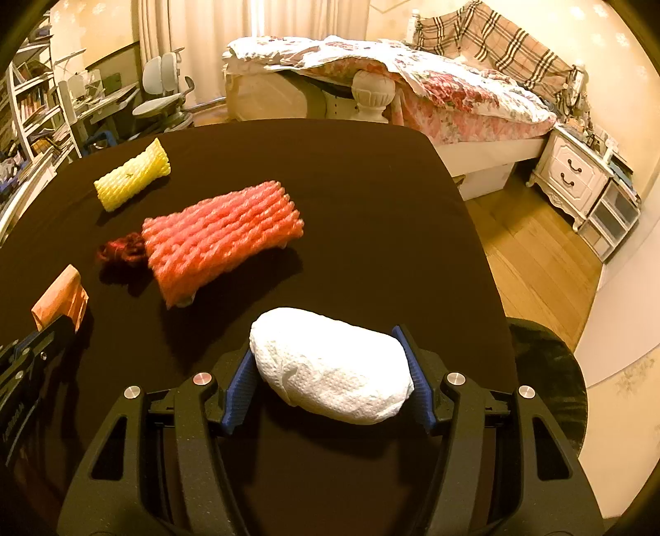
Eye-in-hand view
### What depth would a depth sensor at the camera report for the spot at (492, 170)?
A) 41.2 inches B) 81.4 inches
A

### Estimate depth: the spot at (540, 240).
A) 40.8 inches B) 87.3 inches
A

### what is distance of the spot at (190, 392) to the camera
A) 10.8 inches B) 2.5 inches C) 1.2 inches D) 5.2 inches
B

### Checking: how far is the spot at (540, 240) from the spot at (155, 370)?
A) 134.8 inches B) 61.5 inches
B

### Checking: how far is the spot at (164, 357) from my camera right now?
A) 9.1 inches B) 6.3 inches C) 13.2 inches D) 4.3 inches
D

